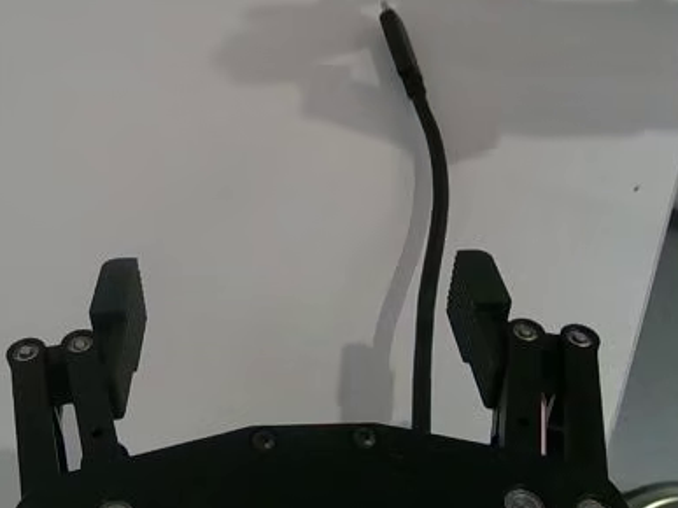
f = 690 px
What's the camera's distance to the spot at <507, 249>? 24.5 centimetres.
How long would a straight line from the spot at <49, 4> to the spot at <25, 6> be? It's about 1.0 centimetres.
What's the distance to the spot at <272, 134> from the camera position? That's 26.2 centimetres.
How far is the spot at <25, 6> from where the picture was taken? 28.5 centimetres from the camera.
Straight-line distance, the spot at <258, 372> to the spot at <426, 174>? About 10.1 centimetres apart.
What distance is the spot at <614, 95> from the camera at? Close to 28.8 centimetres.
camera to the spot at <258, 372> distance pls The camera is 20.9 centimetres from the spot at <258, 372>.
